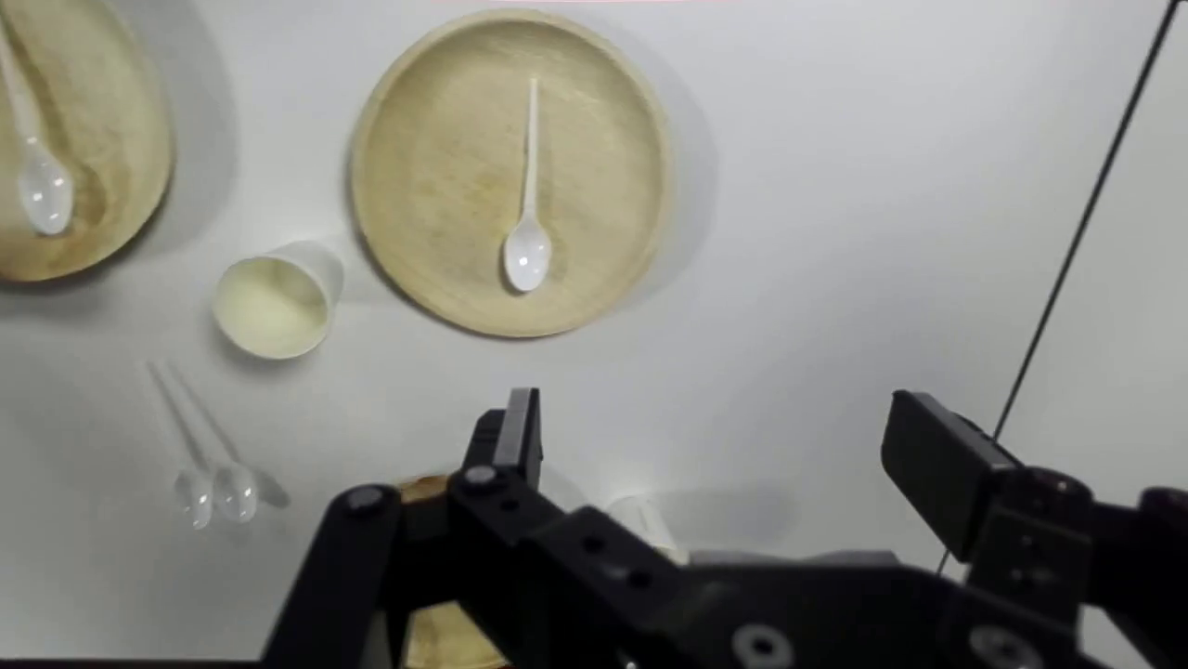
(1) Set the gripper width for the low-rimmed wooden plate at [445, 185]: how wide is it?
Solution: 24.5 cm
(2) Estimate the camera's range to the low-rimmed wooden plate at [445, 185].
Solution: 50.4 cm
